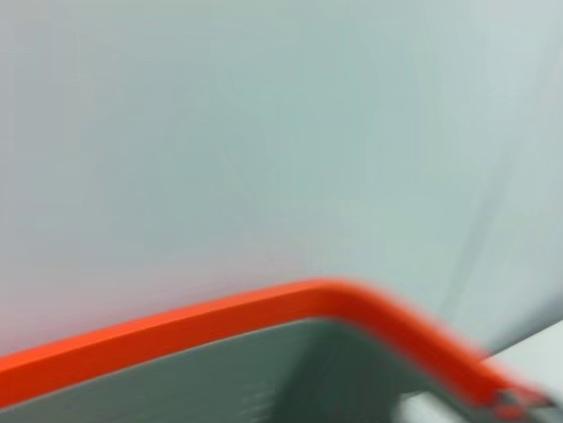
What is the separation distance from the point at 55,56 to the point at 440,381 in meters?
0.260

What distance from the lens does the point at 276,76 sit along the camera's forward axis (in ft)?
1.008

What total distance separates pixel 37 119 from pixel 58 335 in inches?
4.43

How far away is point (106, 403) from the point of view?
0.315m

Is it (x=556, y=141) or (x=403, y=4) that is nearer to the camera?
(x=403, y=4)

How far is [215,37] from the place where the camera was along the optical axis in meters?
0.273

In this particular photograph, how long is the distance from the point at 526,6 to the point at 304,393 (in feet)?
0.982

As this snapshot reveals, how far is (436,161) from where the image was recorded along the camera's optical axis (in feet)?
1.464

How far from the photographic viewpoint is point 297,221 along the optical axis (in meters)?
0.374

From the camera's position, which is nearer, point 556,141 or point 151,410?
point 151,410

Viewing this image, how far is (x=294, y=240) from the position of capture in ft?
1.249

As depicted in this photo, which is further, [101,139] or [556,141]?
[556,141]

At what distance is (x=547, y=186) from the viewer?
60.2 centimetres

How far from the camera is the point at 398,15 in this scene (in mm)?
344

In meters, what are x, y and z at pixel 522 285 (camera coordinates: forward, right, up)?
(0.683, 0.261, -0.080)

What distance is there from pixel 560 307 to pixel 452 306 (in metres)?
0.302

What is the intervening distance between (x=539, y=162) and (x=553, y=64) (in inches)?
3.98

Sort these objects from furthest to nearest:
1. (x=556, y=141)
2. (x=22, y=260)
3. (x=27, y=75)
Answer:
(x=556, y=141) → (x=22, y=260) → (x=27, y=75)

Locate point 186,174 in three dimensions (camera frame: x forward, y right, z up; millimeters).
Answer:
(301, -46, 18)

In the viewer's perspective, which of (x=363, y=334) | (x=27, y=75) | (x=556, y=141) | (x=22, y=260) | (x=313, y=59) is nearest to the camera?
(x=27, y=75)

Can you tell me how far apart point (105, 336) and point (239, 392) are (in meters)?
0.111

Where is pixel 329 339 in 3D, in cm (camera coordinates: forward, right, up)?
(38.9, 3.0, -8.0)

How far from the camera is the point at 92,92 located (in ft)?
0.818
